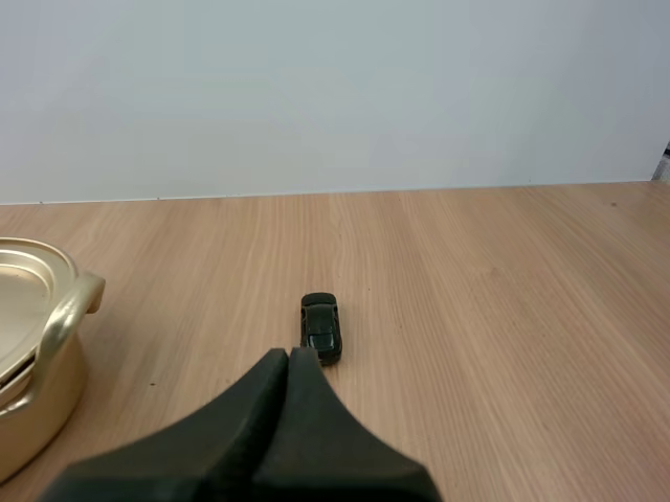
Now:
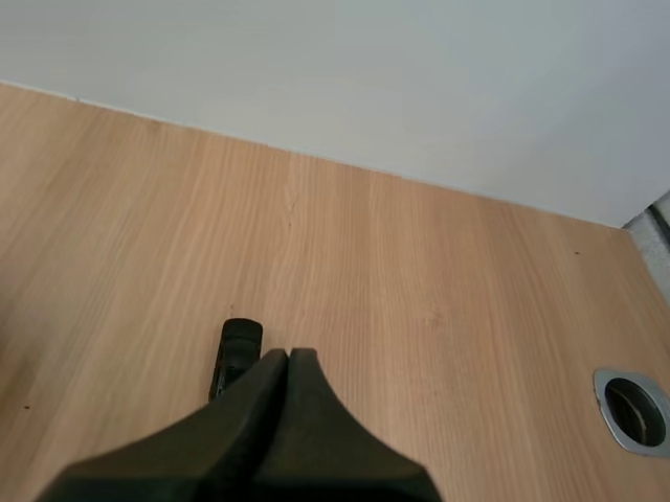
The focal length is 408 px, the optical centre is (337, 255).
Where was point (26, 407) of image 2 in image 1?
[152, 384]
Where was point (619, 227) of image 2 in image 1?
[649, 179]
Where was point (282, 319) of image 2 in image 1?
[351, 295]
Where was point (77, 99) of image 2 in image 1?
[158, 199]
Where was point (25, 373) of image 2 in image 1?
[147, 363]
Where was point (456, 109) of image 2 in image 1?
[450, 113]
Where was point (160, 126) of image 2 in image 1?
[221, 200]
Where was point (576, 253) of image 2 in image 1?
[613, 205]
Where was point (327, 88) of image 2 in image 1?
[342, 129]
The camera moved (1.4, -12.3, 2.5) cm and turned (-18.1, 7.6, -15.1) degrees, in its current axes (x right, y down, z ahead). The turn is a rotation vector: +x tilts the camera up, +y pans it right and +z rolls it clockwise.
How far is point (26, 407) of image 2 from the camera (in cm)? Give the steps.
Match in image 1: (152, 384)
Lens distortion: small
With the camera's turn undone = (152, 384) rotated by (18.1, -7.6, 15.1) degrees = (77, 195)
Shift in y = 195 - 407 = -212 px
Pixels from centre = 195 - 255 = -60 px
Depth = (focal length * move down - pixels from centre * move ahead) / shift = (408 * (-12.3) - (-60) * 2.5) / (-212) = (-5018.4 - (-150)) / (-212) = -4868.4 / (-212) = 23.0 cm
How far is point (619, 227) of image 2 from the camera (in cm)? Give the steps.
Match in image 1: (649, 179)
Lens distortion: small
With the camera's turn undone = (649, 179) rotated by (18.1, -7.6, 15.1) degrees = (616, 129)
Shift in y = 129 - 227 = -98 px
Pixels from centre = 129 - 255 = -126 px
Depth = (focal length * move down - pixels from centre * move ahead) / shift = (408 * (-12.3) - (-126) * 2.5) / (-98) = (-5018.4 - (-315)) / (-98) = -4703.4 / (-98) = 48.0 cm
